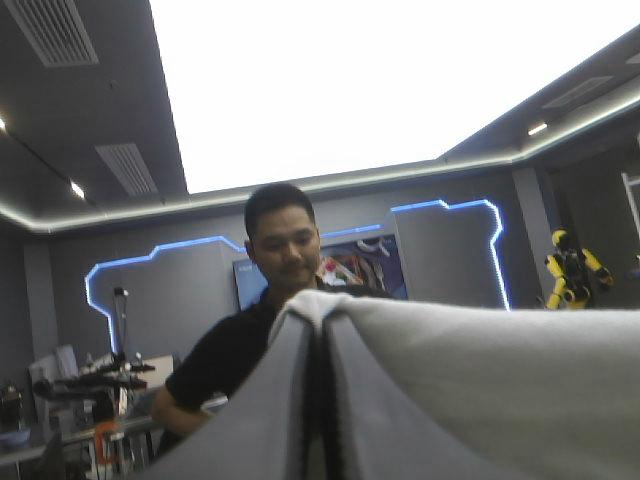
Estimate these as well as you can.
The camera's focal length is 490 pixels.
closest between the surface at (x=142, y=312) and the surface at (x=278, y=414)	The surface at (x=278, y=414)
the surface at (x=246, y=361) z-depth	1.17 metres
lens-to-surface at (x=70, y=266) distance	5.28 metres
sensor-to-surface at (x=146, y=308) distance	5.20 metres
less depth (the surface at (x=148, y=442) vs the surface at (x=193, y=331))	The surface at (x=148, y=442)
